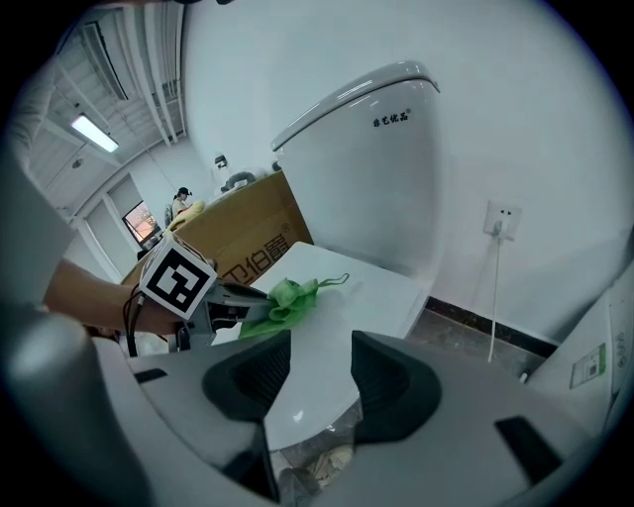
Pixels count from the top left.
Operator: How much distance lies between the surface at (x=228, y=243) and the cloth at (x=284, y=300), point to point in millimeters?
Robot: 321 millimeters
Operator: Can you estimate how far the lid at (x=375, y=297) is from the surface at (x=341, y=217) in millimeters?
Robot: 178 millimeters
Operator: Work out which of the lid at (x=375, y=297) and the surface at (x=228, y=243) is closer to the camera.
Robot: The lid at (x=375, y=297)
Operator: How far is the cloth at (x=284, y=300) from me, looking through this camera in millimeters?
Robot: 220 millimeters
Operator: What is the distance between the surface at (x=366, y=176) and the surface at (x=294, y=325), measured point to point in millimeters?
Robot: 279 millimeters
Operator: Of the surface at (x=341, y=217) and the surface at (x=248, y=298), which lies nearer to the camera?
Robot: The surface at (x=248, y=298)
